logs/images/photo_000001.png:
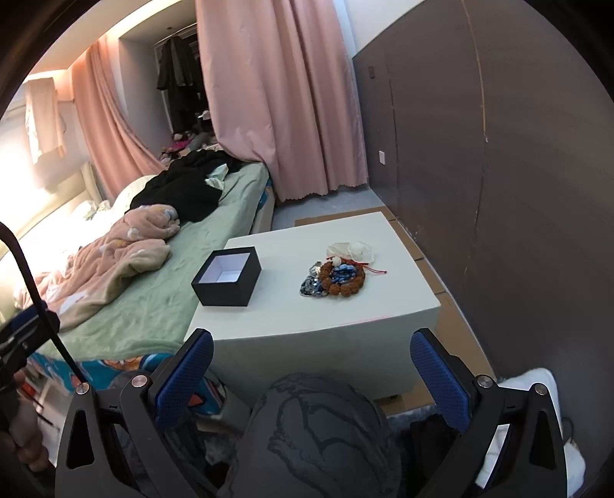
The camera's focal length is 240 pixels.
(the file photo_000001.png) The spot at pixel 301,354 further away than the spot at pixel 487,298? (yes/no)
No.
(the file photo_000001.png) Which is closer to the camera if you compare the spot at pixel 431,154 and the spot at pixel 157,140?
spot at pixel 431,154
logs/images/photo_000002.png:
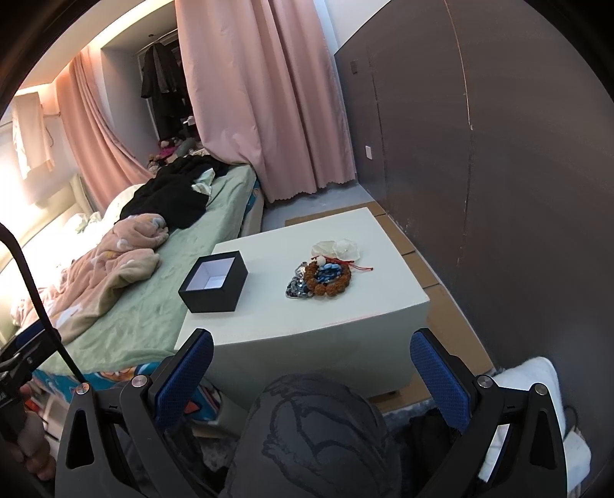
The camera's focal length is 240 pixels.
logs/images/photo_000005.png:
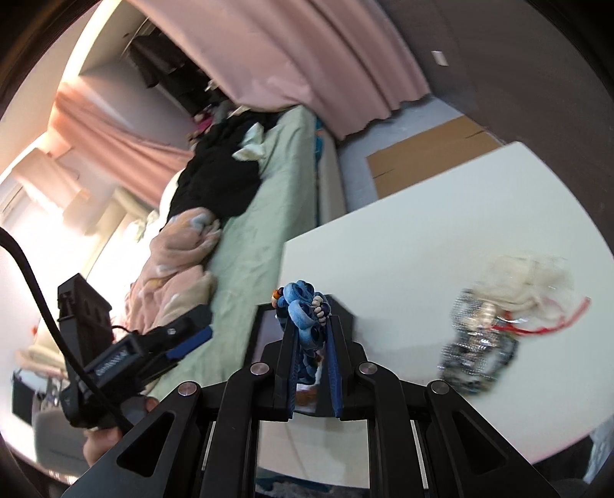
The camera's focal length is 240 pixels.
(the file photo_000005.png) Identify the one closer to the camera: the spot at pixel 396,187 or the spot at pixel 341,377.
spot at pixel 341,377
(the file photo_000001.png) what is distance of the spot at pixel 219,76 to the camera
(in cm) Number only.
120.3
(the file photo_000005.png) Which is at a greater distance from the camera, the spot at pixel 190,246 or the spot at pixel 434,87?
spot at pixel 434,87
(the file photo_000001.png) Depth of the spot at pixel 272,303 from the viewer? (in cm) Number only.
41.7
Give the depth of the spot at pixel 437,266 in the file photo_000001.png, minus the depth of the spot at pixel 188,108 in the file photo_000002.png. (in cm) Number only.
-89.4
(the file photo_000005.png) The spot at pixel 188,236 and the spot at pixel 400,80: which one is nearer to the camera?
spot at pixel 188,236
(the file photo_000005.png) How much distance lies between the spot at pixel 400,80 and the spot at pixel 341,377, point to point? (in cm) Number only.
167.5
